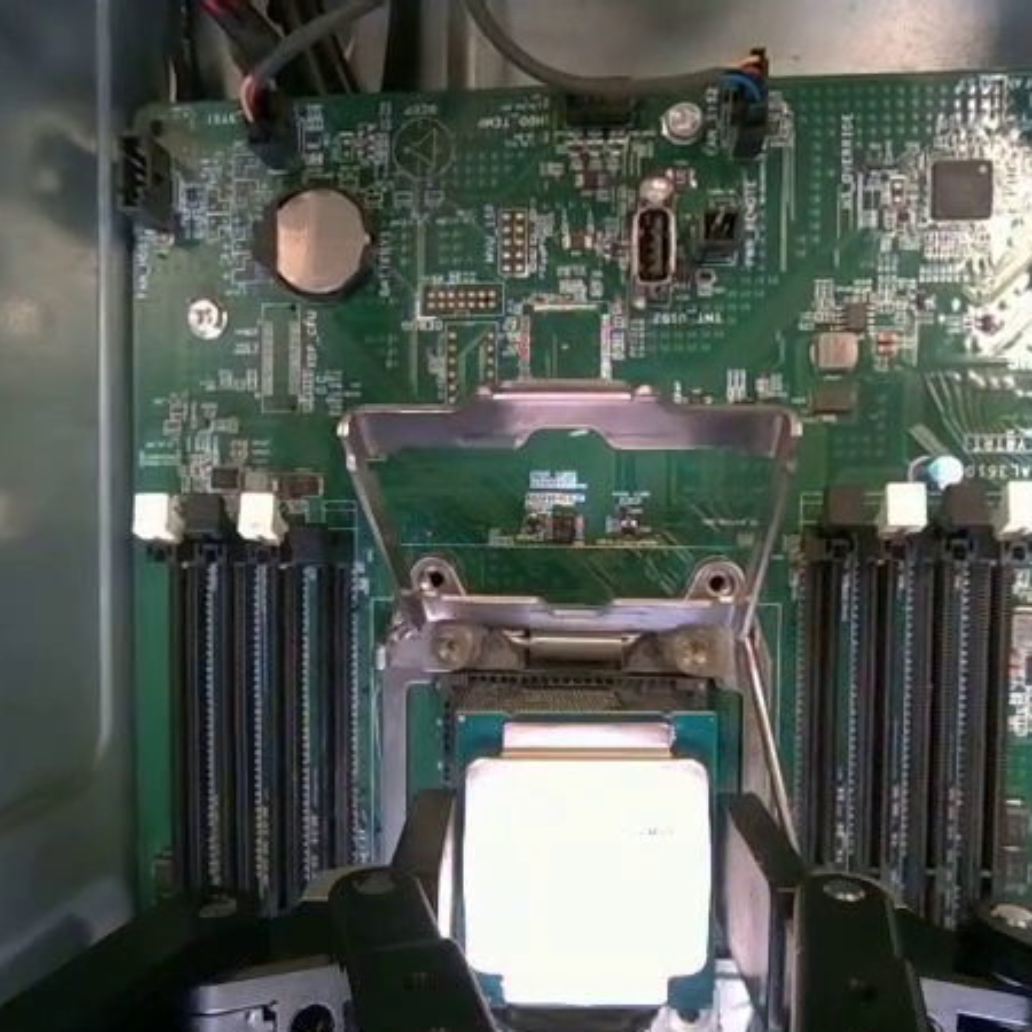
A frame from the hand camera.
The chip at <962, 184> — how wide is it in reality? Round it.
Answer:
1 cm
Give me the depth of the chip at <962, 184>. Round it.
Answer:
17 cm
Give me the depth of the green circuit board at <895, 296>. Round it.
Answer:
17 cm
